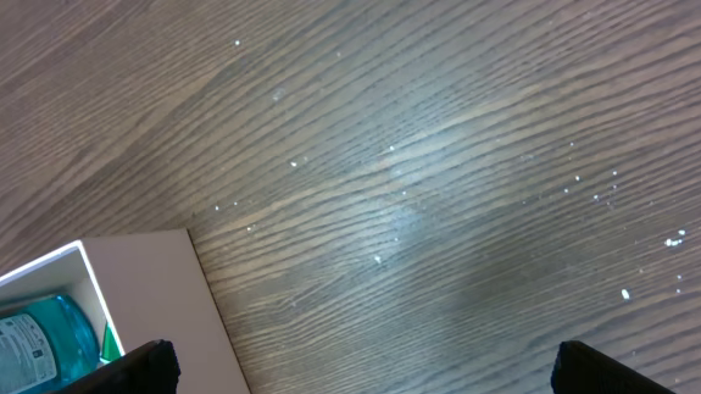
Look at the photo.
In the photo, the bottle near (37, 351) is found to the left of the gripper.
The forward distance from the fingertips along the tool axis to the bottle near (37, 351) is 0.162 m.
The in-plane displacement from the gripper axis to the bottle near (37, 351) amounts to 0.254 m left and 0.152 m down.
